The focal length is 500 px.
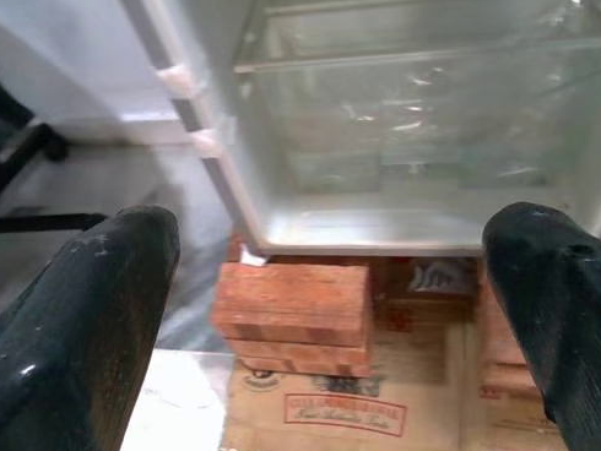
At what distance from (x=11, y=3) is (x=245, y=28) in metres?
0.623

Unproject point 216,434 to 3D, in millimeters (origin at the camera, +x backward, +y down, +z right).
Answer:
(-794, 325, -131)

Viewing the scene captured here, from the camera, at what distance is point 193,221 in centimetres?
104.4

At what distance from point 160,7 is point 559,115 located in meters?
0.426

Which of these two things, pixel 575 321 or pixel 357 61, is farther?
pixel 357 61

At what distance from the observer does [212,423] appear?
804mm

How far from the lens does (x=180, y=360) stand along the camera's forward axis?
34.41 inches

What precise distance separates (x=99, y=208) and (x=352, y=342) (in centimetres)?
71.2

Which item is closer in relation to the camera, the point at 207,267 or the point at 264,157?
the point at 264,157

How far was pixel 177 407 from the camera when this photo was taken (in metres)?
0.830

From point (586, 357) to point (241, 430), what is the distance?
0.789 m

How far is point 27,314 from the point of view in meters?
0.062

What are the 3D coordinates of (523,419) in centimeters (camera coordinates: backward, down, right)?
(-72.0, 27.6, 31.7)

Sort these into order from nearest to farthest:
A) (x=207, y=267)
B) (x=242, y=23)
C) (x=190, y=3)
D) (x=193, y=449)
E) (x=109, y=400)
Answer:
(x=109, y=400)
(x=190, y=3)
(x=242, y=23)
(x=193, y=449)
(x=207, y=267)

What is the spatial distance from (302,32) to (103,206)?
0.699 metres

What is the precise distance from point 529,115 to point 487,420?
0.442m

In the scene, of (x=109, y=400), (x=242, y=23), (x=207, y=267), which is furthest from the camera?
(x=207, y=267)

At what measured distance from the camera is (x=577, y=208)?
58.5 cm

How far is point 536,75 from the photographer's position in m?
0.497

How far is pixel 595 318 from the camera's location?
0.216ft

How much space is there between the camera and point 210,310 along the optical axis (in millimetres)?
919

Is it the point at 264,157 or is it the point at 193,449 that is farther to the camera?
the point at 193,449

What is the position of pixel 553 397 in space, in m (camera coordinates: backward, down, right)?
(-0.078, 0.027, 0.039)
